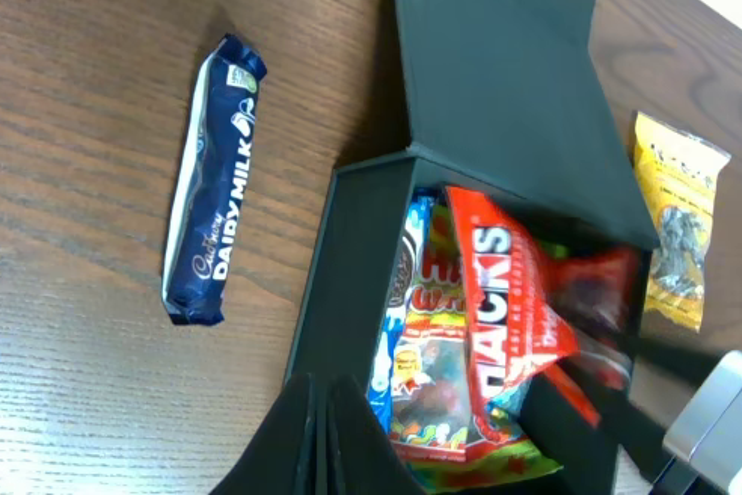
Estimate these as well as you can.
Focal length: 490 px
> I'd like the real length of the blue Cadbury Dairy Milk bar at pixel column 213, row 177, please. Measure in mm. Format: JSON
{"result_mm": 147}
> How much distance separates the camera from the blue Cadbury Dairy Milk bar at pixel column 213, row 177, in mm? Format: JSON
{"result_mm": 247}
